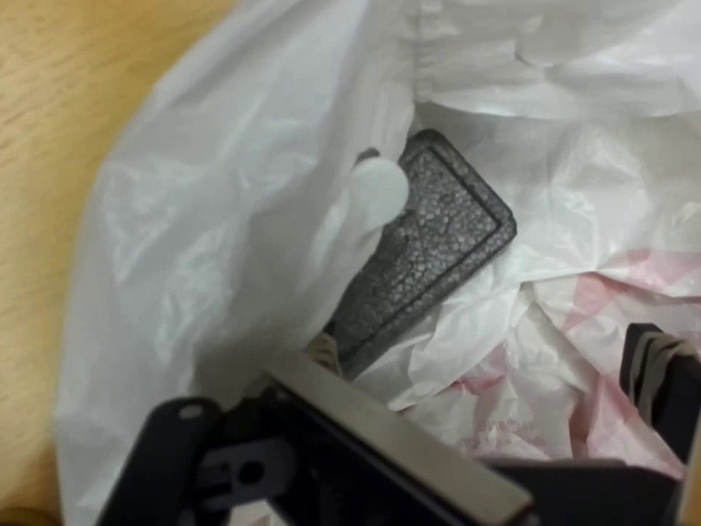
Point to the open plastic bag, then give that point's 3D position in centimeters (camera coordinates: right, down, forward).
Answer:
[204,220], at (-3.3, -1.0, 12.5)

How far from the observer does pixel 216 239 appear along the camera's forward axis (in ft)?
0.413

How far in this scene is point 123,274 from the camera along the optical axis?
125 millimetres

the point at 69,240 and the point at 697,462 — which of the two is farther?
the point at 69,240

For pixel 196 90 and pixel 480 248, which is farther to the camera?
pixel 480 248

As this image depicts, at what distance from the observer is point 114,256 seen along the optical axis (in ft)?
0.409

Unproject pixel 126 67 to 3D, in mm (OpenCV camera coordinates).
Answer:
(-82, -72, 203)

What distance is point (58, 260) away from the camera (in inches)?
8.67

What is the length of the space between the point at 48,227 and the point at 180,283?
4.74 inches

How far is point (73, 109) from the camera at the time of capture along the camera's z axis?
20.6cm

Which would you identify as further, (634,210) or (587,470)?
(634,210)

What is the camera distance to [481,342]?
0.218 meters

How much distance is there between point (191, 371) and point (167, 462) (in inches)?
1.53

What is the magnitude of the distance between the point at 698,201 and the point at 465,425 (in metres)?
0.131

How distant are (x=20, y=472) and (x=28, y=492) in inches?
0.41

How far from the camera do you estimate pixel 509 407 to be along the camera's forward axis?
0.227m

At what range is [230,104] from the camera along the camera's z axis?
0.122m

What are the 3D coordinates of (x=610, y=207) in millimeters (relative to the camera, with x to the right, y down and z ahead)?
(104, -22, 208)
